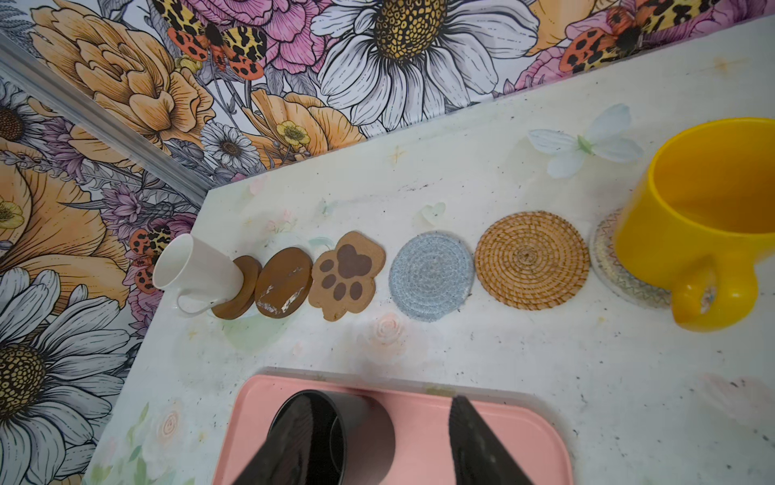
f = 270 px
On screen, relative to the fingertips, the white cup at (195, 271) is higher.
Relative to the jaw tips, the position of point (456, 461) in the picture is lower.
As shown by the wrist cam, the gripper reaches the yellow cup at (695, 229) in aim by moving up.
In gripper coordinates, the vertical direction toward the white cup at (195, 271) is down.
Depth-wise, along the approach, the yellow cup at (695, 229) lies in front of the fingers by 89 millimetres.
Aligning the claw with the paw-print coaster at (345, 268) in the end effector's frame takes 45 millimetres left and 103 millimetres down.
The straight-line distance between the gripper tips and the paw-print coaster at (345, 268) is 301 millimetres.
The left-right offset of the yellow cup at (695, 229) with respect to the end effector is 191 millimetres right.
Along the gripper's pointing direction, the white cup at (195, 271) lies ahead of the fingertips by 275 millimetres.
